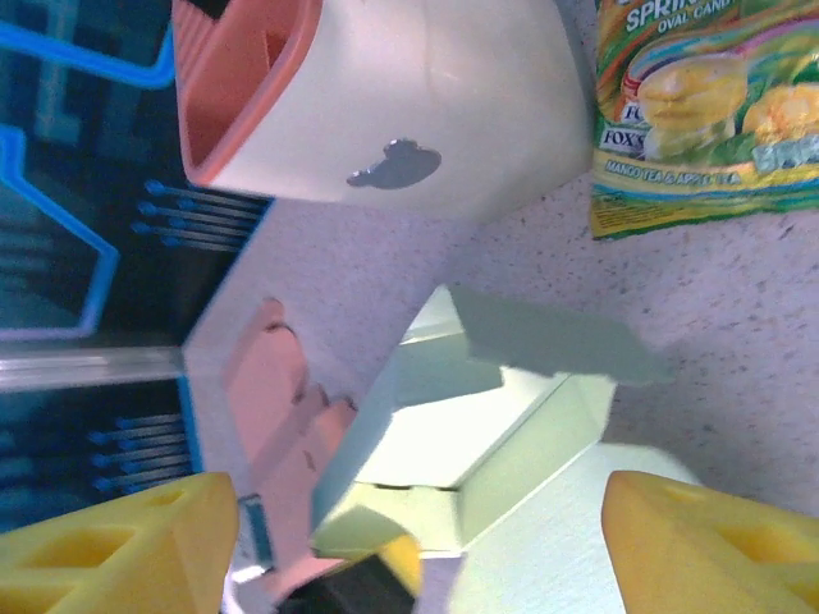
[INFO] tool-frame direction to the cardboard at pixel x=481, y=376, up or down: Down.
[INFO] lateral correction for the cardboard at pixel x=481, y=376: Right 3 cm.
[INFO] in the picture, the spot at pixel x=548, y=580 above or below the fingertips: Below.
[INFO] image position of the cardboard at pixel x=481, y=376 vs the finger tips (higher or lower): Higher.
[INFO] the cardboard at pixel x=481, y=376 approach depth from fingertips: 11 cm.
